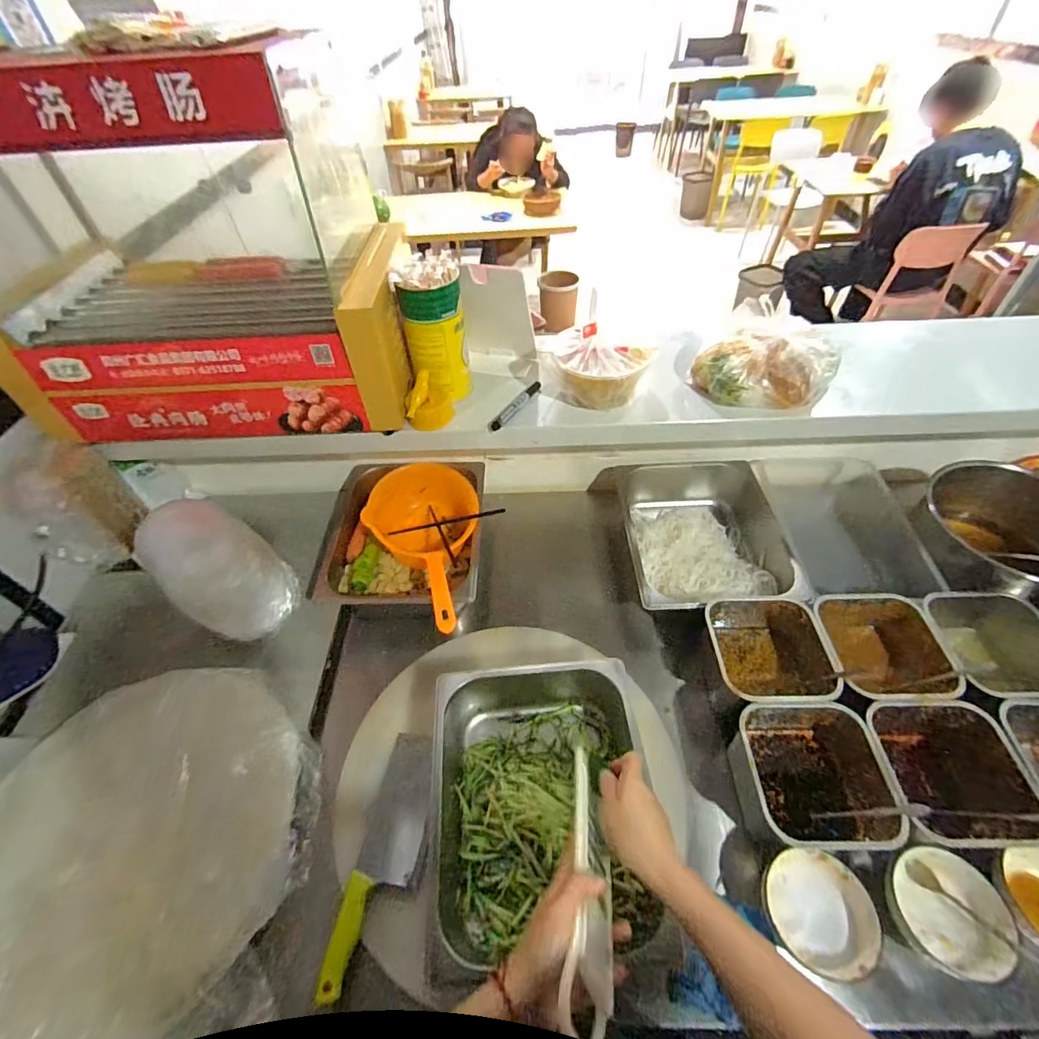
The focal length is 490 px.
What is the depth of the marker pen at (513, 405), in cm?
83.3
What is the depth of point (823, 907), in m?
0.537
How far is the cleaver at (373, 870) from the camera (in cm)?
62.3
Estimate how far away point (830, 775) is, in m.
0.569
